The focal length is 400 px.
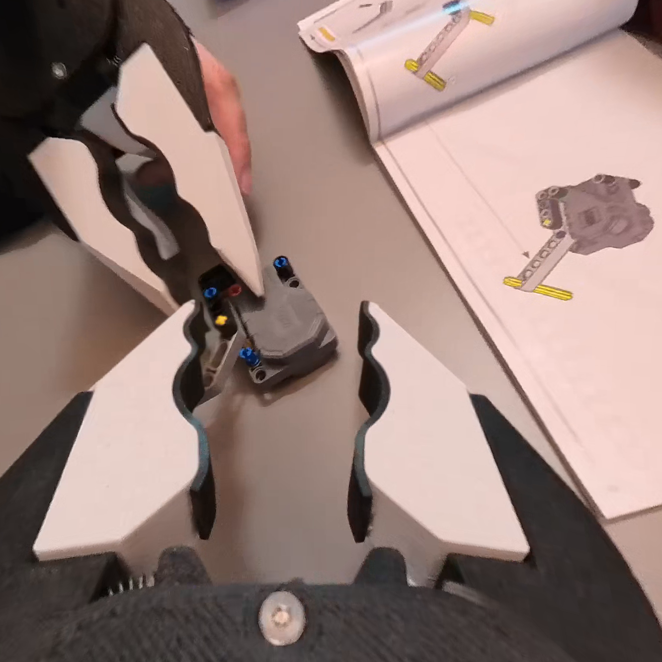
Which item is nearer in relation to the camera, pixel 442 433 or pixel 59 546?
pixel 59 546

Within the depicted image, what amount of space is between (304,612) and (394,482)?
0.028 m

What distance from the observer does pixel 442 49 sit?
0.203 m

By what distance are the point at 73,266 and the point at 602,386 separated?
11.62 inches

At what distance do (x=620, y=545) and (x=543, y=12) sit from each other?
0.223 metres

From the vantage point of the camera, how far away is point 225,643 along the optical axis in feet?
0.148

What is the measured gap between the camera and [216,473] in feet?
0.540

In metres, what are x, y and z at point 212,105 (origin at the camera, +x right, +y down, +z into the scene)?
(-0.056, -0.103, 0.181)

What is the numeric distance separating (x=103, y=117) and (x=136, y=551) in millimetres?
183

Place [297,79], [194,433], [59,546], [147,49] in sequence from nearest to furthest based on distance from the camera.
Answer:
[59,546] → [194,433] → [147,49] → [297,79]

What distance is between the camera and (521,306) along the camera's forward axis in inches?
6.58

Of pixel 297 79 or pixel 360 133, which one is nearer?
pixel 360 133

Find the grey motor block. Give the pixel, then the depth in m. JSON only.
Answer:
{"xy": [282, 329], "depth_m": 0.163}

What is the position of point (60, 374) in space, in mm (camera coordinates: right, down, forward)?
(-157, 25, 212)

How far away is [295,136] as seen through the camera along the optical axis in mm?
257

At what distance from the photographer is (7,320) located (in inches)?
9.65

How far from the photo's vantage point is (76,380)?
0.678ft

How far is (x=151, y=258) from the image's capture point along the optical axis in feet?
0.546
